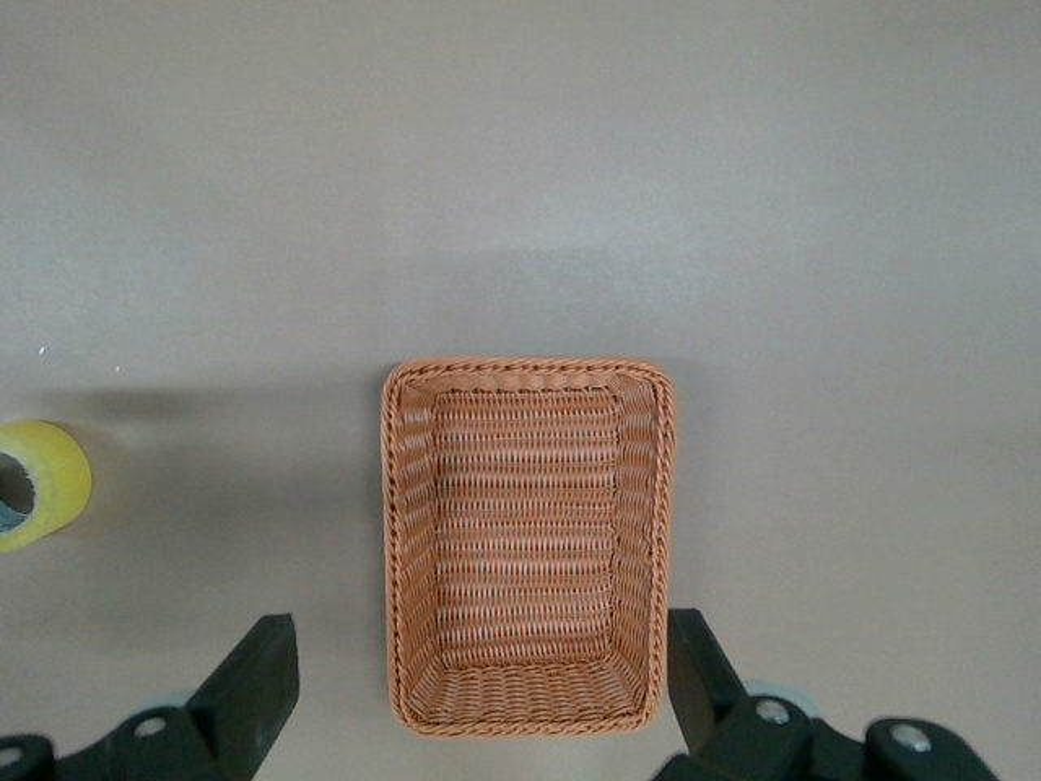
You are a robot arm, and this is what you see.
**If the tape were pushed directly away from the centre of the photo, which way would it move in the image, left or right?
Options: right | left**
left

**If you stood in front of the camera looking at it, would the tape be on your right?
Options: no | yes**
yes

